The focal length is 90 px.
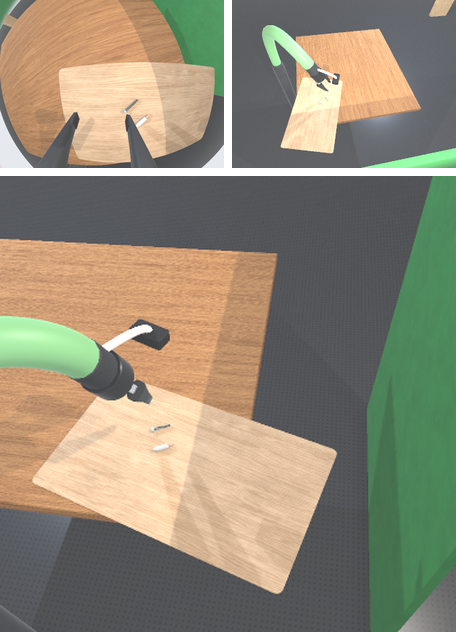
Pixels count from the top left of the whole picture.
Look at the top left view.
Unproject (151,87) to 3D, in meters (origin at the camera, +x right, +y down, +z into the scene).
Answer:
(0.087, 0.008, 0.181)

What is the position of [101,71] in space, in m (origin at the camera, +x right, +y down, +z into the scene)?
(-0.022, -0.026, 0.184)

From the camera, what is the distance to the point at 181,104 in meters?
0.18

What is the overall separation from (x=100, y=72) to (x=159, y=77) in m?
0.13

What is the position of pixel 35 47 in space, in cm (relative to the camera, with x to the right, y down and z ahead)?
(-25.2, -11.9, 19.3)

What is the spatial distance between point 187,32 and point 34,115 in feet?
2.91

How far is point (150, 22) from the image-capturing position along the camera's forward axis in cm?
16.9

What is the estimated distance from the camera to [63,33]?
18.4cm

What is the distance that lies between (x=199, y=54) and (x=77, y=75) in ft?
2.12

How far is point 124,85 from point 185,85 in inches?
6.54

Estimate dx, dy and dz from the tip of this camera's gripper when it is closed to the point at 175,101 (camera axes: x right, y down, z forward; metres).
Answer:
(0.175, 0.001, 0.069)

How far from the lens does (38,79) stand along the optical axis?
0.652 feet

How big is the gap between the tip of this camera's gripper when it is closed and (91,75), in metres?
0.10

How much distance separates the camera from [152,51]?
0.575ft

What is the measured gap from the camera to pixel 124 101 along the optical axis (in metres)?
0.19

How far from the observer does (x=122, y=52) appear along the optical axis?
0.591 ft

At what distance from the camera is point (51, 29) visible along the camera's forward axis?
0.18m

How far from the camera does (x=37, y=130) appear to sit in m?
0.22

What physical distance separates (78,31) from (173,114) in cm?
32.3

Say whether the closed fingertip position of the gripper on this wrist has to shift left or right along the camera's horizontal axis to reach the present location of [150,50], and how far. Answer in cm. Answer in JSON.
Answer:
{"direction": "right", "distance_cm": 10.3}

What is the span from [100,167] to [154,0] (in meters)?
2.23
